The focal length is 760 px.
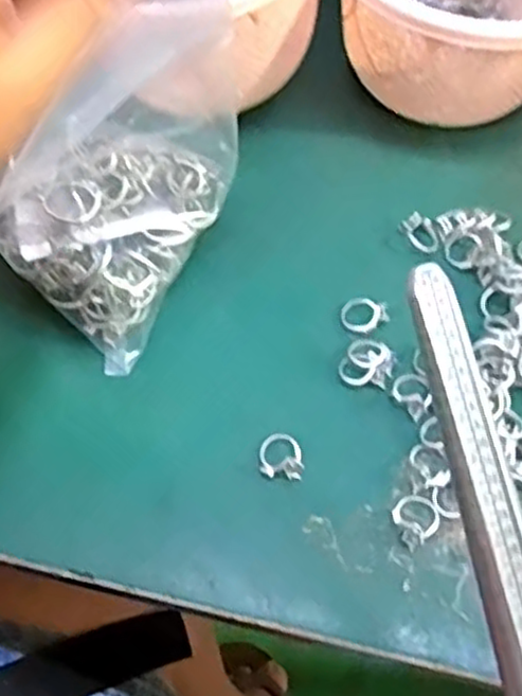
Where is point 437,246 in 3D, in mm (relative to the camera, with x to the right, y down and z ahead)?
(89, -51, 387)

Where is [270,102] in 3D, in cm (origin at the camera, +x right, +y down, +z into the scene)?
(0.5, -13.5, 41.9)

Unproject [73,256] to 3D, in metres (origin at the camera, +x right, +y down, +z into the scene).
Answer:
(-0.083, -0.040, 0.333)

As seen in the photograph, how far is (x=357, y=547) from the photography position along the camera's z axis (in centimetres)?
31.4

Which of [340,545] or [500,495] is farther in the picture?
[340,545]

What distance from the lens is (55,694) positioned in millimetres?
399

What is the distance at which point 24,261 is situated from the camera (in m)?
0.34

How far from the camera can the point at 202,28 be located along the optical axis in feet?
0.96

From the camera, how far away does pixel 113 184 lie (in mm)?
334

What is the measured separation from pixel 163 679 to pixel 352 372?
240 millimetres

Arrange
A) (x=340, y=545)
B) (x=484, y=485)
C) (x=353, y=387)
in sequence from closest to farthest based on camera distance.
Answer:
(x=484, y=485) → (x=340, y=545) → (x=353, y=387)

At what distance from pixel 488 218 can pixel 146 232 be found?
173 millimetres

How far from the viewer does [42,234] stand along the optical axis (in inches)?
13.15

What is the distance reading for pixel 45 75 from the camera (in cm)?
20.9

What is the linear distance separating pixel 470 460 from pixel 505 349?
154 millimetres

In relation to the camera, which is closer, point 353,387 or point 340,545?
point 340,545

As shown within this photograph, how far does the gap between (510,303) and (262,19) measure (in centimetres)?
17.6

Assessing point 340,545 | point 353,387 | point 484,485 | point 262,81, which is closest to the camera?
point 484,485

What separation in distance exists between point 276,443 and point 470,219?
0.15m

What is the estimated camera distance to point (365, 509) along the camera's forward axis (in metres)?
0.32

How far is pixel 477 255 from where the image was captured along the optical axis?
37.9cm

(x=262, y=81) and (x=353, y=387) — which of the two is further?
(x=262, y=81)

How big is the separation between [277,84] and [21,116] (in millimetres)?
223
